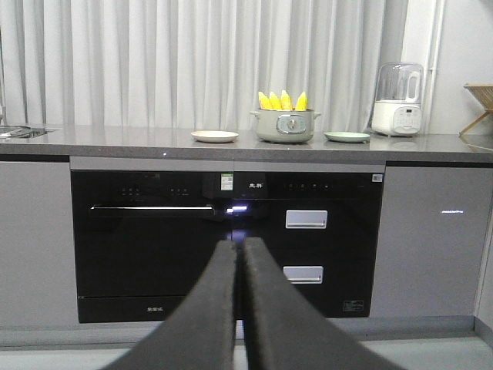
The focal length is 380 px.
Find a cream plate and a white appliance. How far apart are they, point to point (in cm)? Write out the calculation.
Cream plate: at (208, 136), depth ≈ 163.6 cm
White appliance: at (397, 99), depth ≈ 192.6 cm
Gap across the image ≈ 95.3 cm
Depth gap = 192.6 − 163.6 = 29.0 cm
Straight-line distance = √(gap across the image² + depth gap²) = √(95.3² + 29.0²) = 99.6 cm
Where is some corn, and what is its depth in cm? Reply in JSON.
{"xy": [264, 100], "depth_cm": 162.0}
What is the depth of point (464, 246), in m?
1.59
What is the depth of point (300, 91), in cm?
201.4
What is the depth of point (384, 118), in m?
1.91
